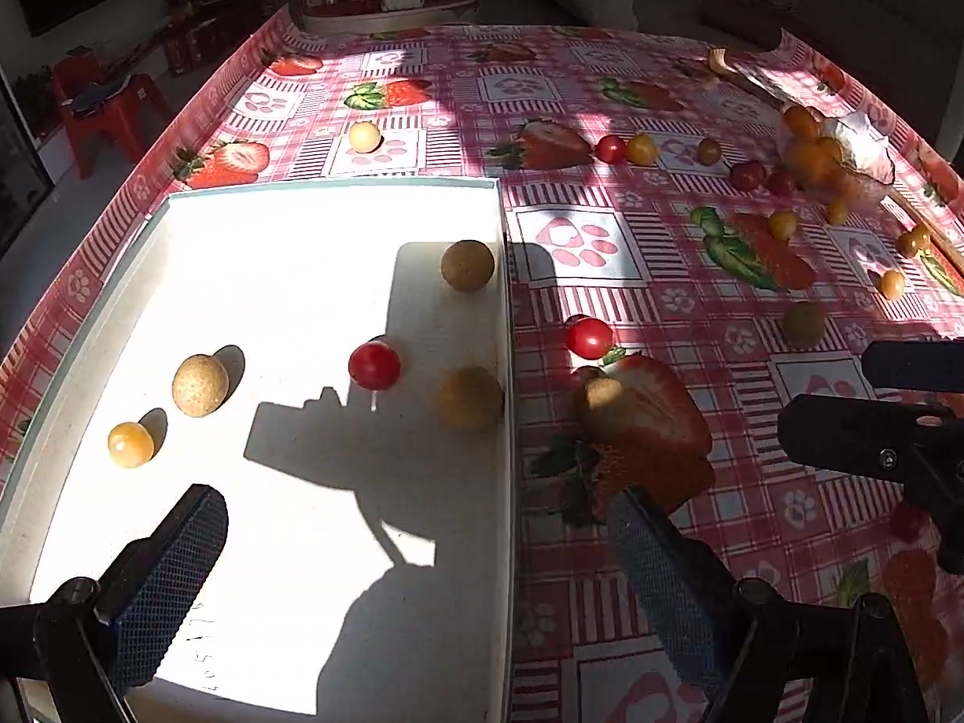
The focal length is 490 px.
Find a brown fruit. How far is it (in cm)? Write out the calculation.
Location: (467, 263)
Endpoints: (467, 239), (467, 291)
Span in pixels = 291 - 239 = 52 px
Actual span ~ 2.6 cm
Depth = focal length * actual span / span in pixels = 490 * 2.6 / 52 = 24.5 cm
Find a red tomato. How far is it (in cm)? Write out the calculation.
Location: (371, 365)
Endpoints: (356, 348), (393, 384)
Span in pixels = sqrt((393 - 356)**2 + (384 - 348)**2) = 52 px
Actual span ~ 2.1 cm
Depth = focal length * actual span / span in pixels = 490 * 2.1 / 52 = 19.8 cm
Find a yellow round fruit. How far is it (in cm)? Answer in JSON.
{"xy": [366, 138], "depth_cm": 33.7}
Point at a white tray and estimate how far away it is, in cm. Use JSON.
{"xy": [332, 685], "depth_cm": 13.4}
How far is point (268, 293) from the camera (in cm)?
25.0
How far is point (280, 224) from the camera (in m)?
0.27
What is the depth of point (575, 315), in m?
0.23
